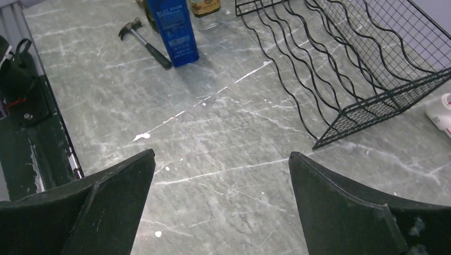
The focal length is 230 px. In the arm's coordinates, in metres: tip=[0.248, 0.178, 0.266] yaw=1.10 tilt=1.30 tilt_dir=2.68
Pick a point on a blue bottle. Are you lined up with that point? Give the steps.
Blue bottle: at (169, 10)
Spot straight below the gripper: (234, 202)
Gap right in the image ≈ -0.105 m
Gap up in the image ≈ 0.305 m
Image right, in the arm's axes = (cos(yaw), sin(yaw)) = (cos(1.10), sin(1.10)) = (0.454, 0.891)
Image up, in the arm's axes = (-sin(yaw), cos(yaw)) = (-0.891, 0.454)
Move = gap right × image right + gap up × image up = -0.105 × (0.454, 0.891) + 0.305 × (-0.891, 0.454) = (-0.319, 0.045) m
New position = tip + move = (0.248, 0.178) + (-0.319, 0.045) = (-0.071, 0.223) m
Distance to move = √((-0.319)² + 0.045²) = 0.322 m
Lined up (within 0.02 m)? 0.322 ≥ 0.02, so no
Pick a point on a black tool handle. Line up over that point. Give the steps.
Black tool handle: at (158, 56)
Spot straight below the gripper: (234, 202)
Gap right in the image ≈ -0.161 m
Gap up in the image ≈ 0.304 m
Image right, in the arm's axes = (cos(yaw), sin(yaw)) = (cos(1.10), sin(1.10)) = (0.454, 0.891)
Image up, in the arm's axes = (-sin(yaw), cos(yaw)) = (-0.891, 0.454)
Move = gap right × image right + gap up × image up = -0.161 × (0.454, 0.891) + 0.304 × (-0.891, 0.454) = (-0.344, -0.005) m
New position = tip + move = (0.248, 0.178) + (-0.344, -0.005) = (-0.096, 0.173) m
Distance to move = √((-0.344)² + (-0.005)²) = 0.344 m
Lined up to begin with (within 0.02 m)? 0.344 ≥ 0.02, so no
